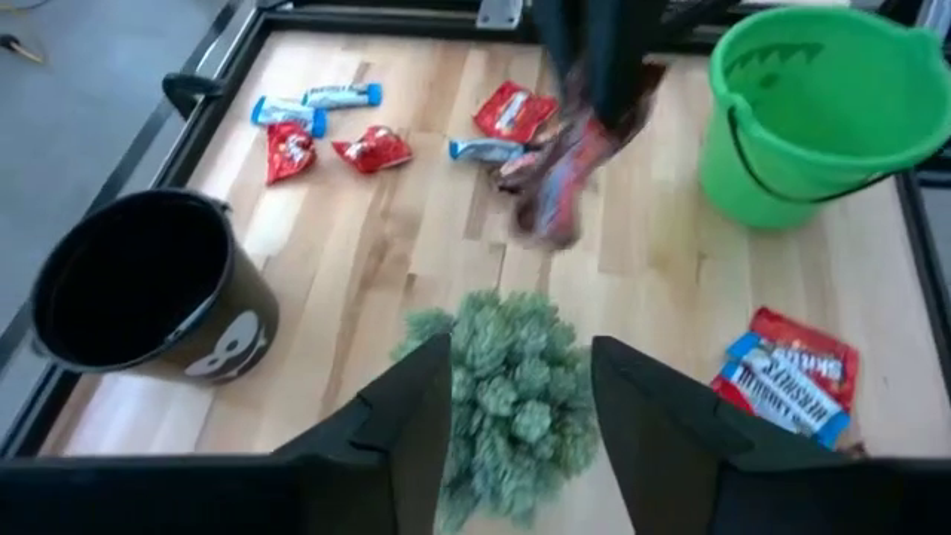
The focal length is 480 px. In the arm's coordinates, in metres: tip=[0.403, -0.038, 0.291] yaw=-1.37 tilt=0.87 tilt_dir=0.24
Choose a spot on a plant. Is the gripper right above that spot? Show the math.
Plant: at (523, 440)
Going straight down, the gripper lands at: (517, 465)
Gap right in the image ≈ 0.005 m
Gap up in the image ≈ 0.012 m
Image right, in the arm's axes = (cos(yaw), sin(yaw)) = (cos(-1.37), sin(-1.37)) = (0.199, -0.980)
Image up, in the arm's axes = (-sin(yaw), cos(yaw)) = (0.980, 0.199)
Move = gap right × image right + gap up × image up = 0.005 × (0.199, -0.980) + 0.012 × (0.980, 0.199) = (0.013, -0.003) m
Target = tip + move = (0.403, -0.038) + (0.013, -0.003) = (0.416, -0.041) m
Length of the move = √(0.013² + (-0.003)²) = 0.013 m
Lined up (within 0.02 m)? 0.013 < 0.02, so yes
